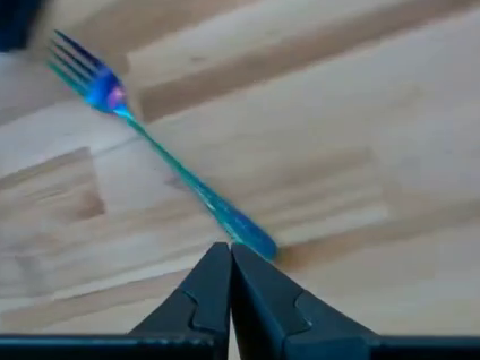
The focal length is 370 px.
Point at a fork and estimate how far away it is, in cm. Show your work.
Location: (82, 70)
Edge pixels: (51, 42), (277, 252)
Span in the image = sqrt((277 - 51)^2 + (252 - 42)^2) = 309 px
True span: about 19.2 cm
Distance = focal length * true span / span in the image = 370 * 19.2 / 309 = 23.0 cm
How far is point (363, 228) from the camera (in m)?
0.195
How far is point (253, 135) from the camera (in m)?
0.203
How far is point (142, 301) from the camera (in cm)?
23.0
